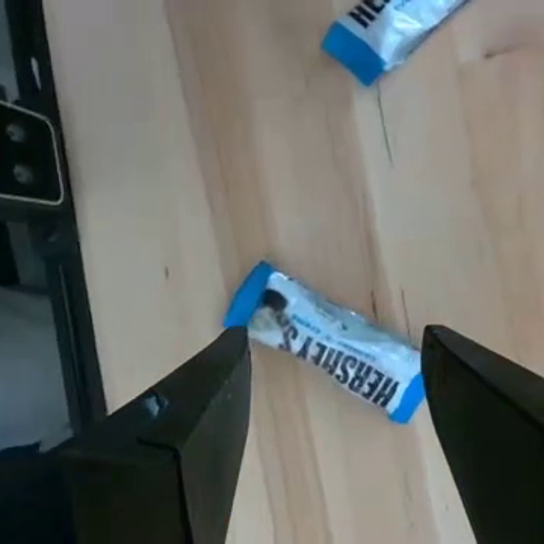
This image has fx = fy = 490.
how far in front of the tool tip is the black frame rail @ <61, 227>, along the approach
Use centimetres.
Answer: 12.9 centimetres
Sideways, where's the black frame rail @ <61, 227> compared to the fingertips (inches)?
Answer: left 4.9 inches
